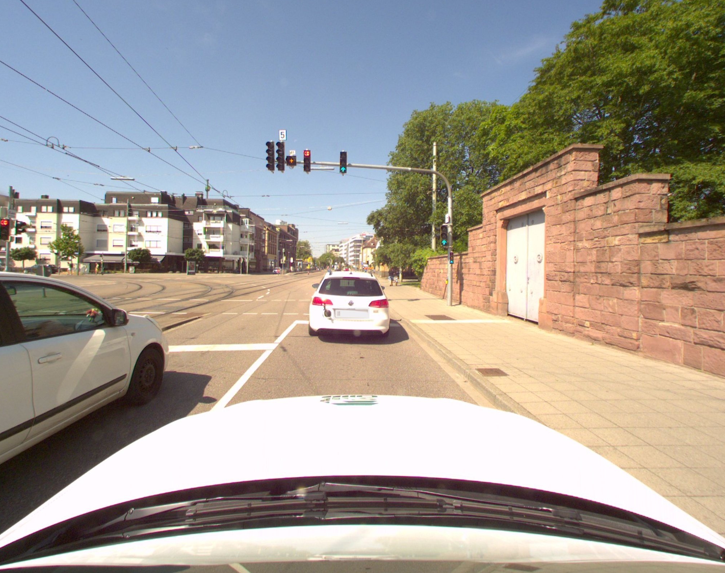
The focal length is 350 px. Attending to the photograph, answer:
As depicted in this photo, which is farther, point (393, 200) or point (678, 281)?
point (393, 200)

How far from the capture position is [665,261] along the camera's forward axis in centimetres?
535

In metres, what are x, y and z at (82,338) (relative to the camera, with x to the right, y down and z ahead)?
(-2.42, 0.44, 2.93)

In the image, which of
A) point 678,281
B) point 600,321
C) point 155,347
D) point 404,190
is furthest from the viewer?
point 404,190

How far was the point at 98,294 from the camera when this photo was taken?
3346 millimetres

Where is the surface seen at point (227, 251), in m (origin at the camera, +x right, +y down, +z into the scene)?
(-27.30, -6.99, 68.49)

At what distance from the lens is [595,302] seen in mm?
6774

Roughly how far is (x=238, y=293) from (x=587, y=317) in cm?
1782

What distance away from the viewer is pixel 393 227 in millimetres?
25143

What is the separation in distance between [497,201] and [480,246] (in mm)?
1947

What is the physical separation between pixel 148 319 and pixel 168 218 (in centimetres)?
6812

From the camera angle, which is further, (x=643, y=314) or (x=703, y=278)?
(x=643, y=314)

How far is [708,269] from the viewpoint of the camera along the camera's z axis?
4751 millimetres

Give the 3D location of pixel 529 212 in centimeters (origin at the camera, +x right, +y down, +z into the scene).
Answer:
(438, -196, 940)

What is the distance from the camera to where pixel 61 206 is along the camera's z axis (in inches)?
2258

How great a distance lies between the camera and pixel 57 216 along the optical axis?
2260 inches

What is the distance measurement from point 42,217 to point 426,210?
223 feet

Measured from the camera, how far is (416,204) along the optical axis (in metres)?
23.0

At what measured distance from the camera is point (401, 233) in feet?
93.3

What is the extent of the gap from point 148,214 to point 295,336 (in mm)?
68123

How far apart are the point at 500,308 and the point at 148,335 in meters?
9.63

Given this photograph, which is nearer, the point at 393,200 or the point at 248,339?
the point at 248,339

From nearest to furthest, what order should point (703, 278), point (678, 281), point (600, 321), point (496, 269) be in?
point (703, 278)
point (678, 281)
point (600, 321)
point (496, 269)
